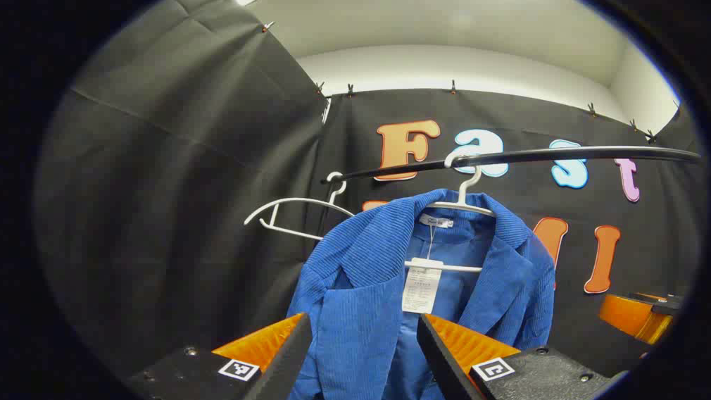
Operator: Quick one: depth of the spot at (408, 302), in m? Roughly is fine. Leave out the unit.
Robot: 0.29
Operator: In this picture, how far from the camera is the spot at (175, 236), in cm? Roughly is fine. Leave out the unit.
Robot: 47
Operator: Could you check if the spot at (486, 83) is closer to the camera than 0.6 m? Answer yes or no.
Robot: no
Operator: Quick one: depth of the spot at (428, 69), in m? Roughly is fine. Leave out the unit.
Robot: 1.51
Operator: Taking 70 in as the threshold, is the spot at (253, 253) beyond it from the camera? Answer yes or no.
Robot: no
